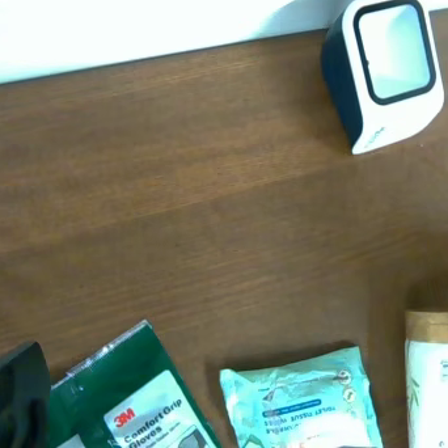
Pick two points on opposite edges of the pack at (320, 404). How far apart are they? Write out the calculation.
Actual size ≈ 12.1 cm
Edge pixels: (231, 421), (370, 396)
Size in pixels = √((370 − 231)² + (421 − 396)²) = 141 px
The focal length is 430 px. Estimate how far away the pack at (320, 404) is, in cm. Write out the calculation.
Distance = focal length × actual size ÷ size in pixels = 430 × 12.1 ÷ 141 = 36.9 cm
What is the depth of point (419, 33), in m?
0.376
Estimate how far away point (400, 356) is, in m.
0.397
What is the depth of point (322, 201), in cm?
41.4
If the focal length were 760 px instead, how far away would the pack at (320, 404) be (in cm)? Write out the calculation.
Distance = focal length × actual size ÷ size in pixels = 760 × 12.1 ÷ 141 = 65.2 cm
